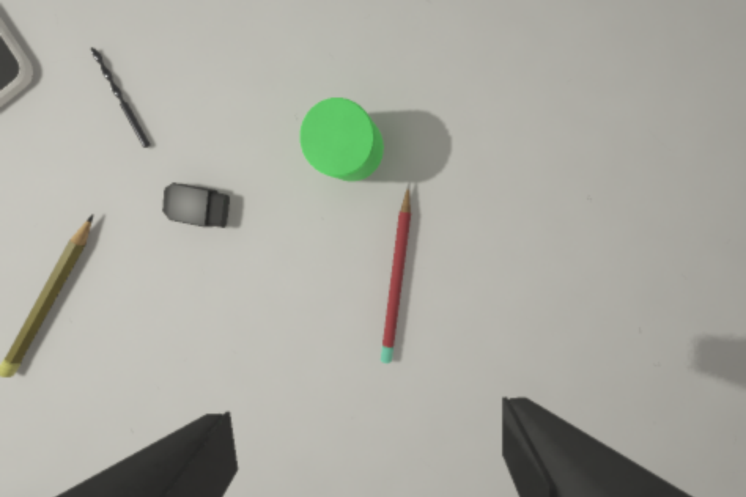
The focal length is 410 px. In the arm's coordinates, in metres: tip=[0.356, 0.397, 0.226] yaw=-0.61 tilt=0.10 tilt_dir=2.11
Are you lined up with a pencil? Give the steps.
Pencil: pixel (46, 301)
Going straight down, the gripper lands at: (408, 300)
Offset right in the image: about -0.237 m
Offset up in the image: about 0.010 m
Image right, in the arm's axes = (cos(yaw), sin(yaw)) = (cos(-0.61), sin(-0.61)) = (0.820, -0.573)
Image up, in the arm's axes = (-sin(yaw), cos(yaw)) = (0.573, 0.820)
Move = offset right * image right + offset up * image up = -0.237 * (0.820, -0.573) + 0.010 * (0.573, 0.820) = (-0.189, 0.144) m
New position = tip + move = (0.356, 0.397) + (-0.189, 0.144) = (0.167, 0.541) m
Distance to move = sqrt((-0.189)^2 + 0.144^2) = 0.238 m
Lined up (within 0.02 m)? 0.238 >= 0.02, so no
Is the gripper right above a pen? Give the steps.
Pen: pixel (397, 279)
Going straight down, the gripper lands at: (408, 300)
Offset right in the image: about -0.006 m
Offset up in the image: about 0.015 m
Image right, in the arm's axes = (cos(yaw), sin(yaw)) = (cos(-0.61), sin(-0.61)) = (0.820, -0.573)
Image up, in the arm's axes = (-sin(yaw), cos(yaw)) = (0.573, 0.820)
Move = offset right * image right + offset up * image up = -0.006 * (0.820, -0.573) + 0.015 * (0.573, 0.820) = (0.004, 0.016) m
New position = tip + move = (0.356, 0.397) + (0.004, 0.016) = (0.360, 0.413) m
Distance to move = sqrt(0.004^2 + 0.016^2) = 0.016 m
Lined up (within 0.02 m)? 0.016 < 0.02, so yes
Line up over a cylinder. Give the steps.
Cylinder: pixel (340, 140)
Going straight down, the gripper lands at: (408, 300)
Offset right in the image: about -0.028 m
Offset up in the image: about 0.093 m
Image right, in the arm's axes = (cos(yaw), sin(yaw)) = (cos(-0.61), sin(-0.61)) = (0.820, -0.573)
Image up, in the arm's axes = (-sin(yaw), cos(yaw)) = (0.573, 0.820)
Move = offset right * image right + offset up * image up = -0.028 * (0.820, -0.573) + 0.093 * (0.573, 0.820) = (0.030, 0.092) m
New position = tip + move = (0.356, 0.397) + (0.030, 0.092) = (0.386, 0.489) m
Distance to move = sqrt(0.030^2 + 0.092^2) = 0.097 m
Already lined up (within 0.02 m)? 0.097 >= 0.02, so no
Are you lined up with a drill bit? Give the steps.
Drill bit: pixel (121, 101)
Going straight down, the gripper lands at: (408, 300)
Offset right in the image: about -0.167 m
Offset up in the image: about 0.129 m
Image right, in the arm's axes = (cos(yaw), sin(yaw)) = (cos(-0.61), sin(-0.61)) = (0.820, -0.573)
Image up, in the arm's axes = (-sin(yaw), cos(yaw)) = (0.573, 0.820)
Move = offset right * image right + offset up * image up = -0.167 * (0.820, -0.573) + 0.129 * (0.573, 0.820) = (-0.063, 0.201) m
New position = tip + move = (0.356, 0.397) + (-0.063, 0.201) = (0.293, 0.598) m
Distance to move = sqrt((-0.063)^2 + 0.201^2) = 0.211 m
Lined up (within 0.02 m)? 0.211 >= 0.02, so no
